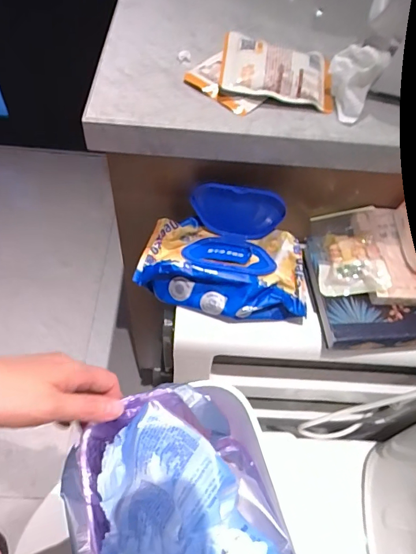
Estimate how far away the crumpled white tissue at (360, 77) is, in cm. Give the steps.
Endpoints: (380, 50), (339, 122)
Actual span ≈ 8.7 cm
Apparent span = √((380 - 339)² + (122 - 50)²) = 83 px
Focal length ≈ 400 px
Depth = focal length · actual span / apparent span = 400 · 8.7 / 83 = 41.9 cm
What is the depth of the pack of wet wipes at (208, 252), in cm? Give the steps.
Endpoints: (133, 276), (304, 276)
Actual span ≈ 19.9 cm
Apparent span = 304 - 133 = 171 px
Depth = focal length · actual span / apparent span = 400 · 19.9 / 171 = 46.5 cm
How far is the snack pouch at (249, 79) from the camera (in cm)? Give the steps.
Endpoints: (185, 73), (333, 110)
Actual span ≈ 16.6 cm
Apparent span = √((333 - 185)² + (110 - 73)²) = 153 px
Depth = focal length · actual span / apparent span = 400 · 16.6 / 153 = 43.4 cm
